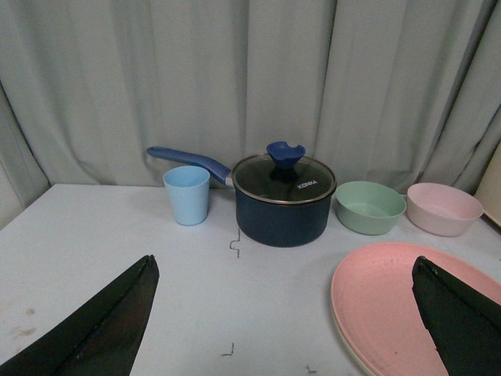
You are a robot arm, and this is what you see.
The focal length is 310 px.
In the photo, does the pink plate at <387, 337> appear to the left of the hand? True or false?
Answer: false
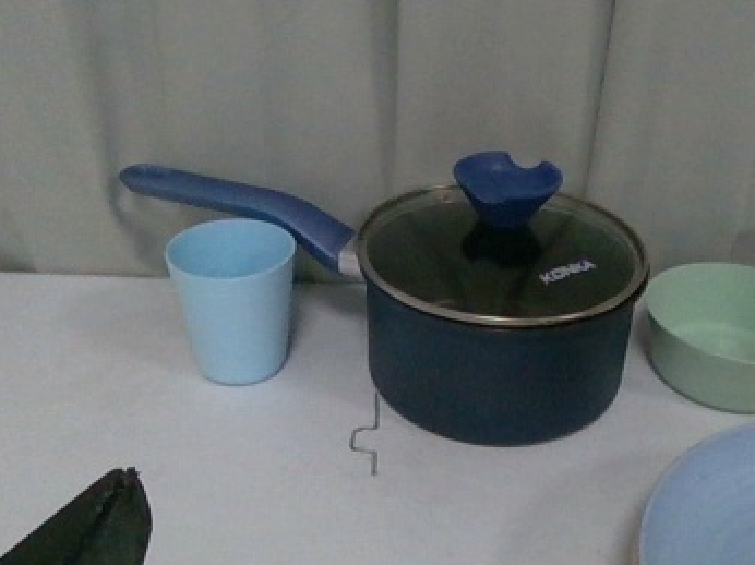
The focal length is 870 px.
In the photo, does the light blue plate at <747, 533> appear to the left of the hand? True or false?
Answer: false
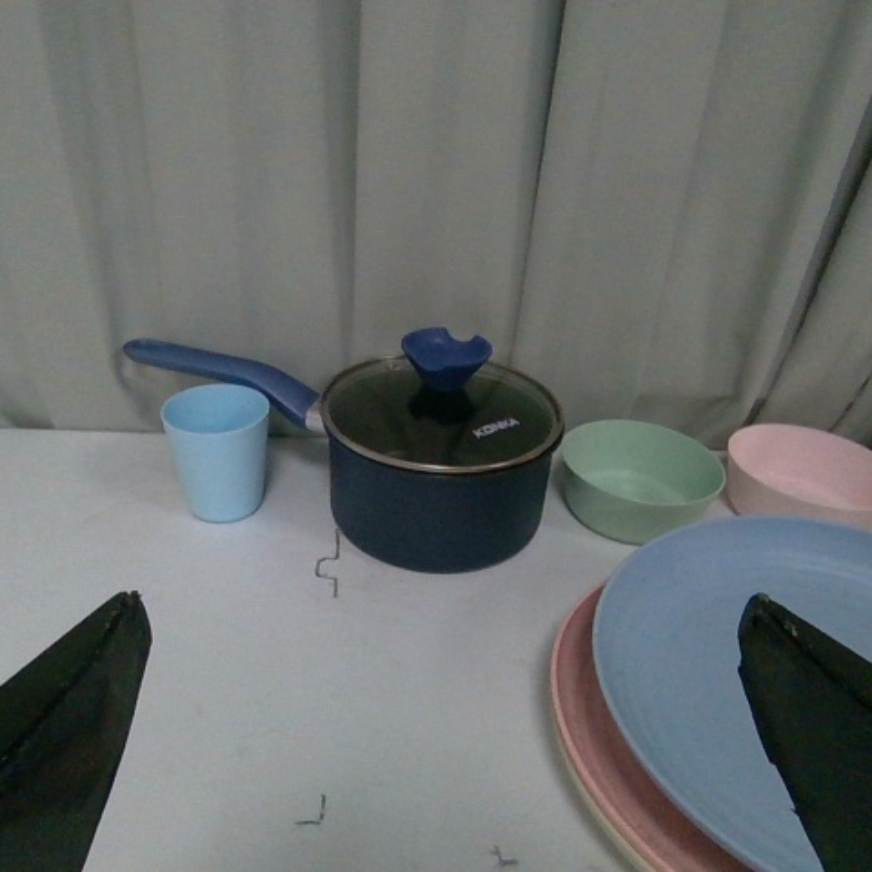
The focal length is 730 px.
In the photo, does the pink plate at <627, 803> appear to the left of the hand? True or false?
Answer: false
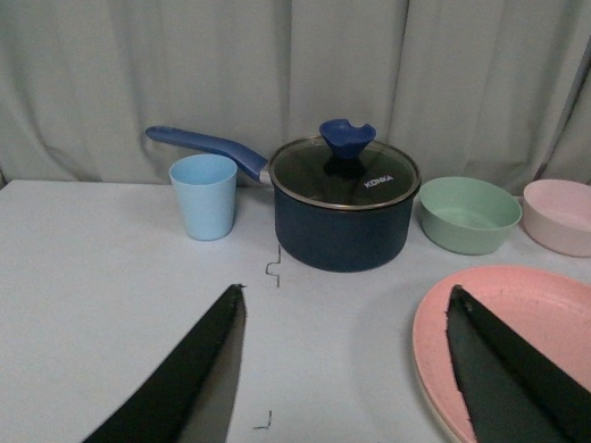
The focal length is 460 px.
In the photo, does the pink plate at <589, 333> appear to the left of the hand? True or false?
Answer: false
